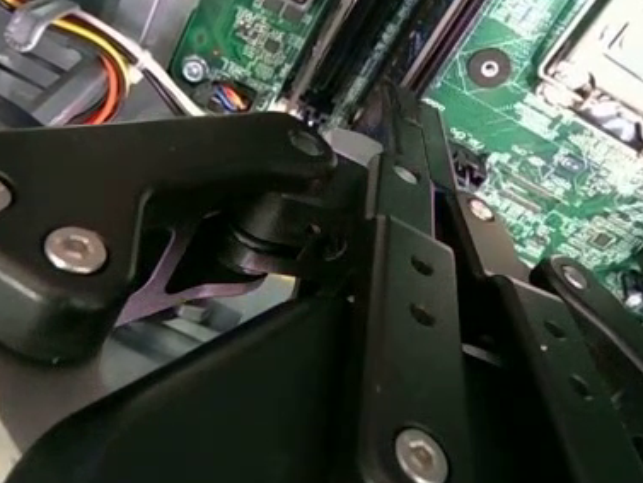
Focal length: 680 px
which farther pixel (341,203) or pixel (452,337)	Pixel (341,203)
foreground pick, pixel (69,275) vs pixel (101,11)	Pixel (69,275)
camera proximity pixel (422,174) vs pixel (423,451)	Pixel (423,451)
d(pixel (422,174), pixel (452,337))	48 millimetres
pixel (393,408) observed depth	69 millimetres
